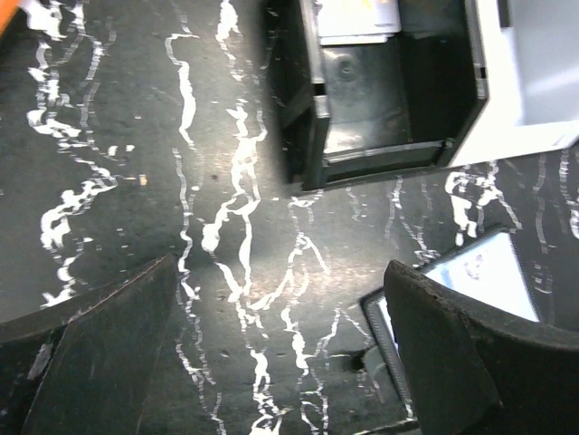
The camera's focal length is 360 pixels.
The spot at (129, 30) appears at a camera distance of 25 cm.
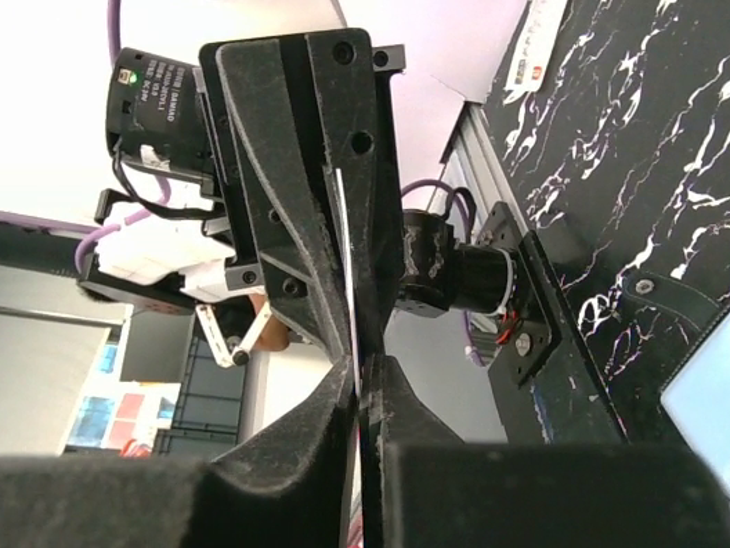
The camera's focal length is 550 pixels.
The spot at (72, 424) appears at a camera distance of 280 cm.
